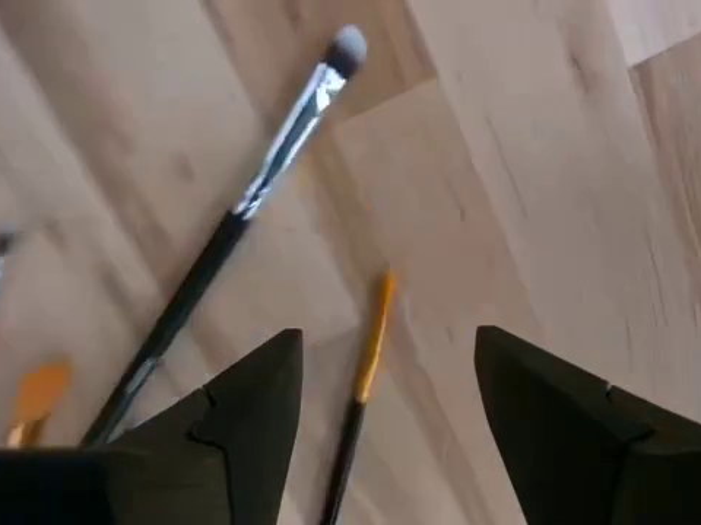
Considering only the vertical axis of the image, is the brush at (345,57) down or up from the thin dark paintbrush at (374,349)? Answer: up
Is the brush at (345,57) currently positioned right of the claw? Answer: nope
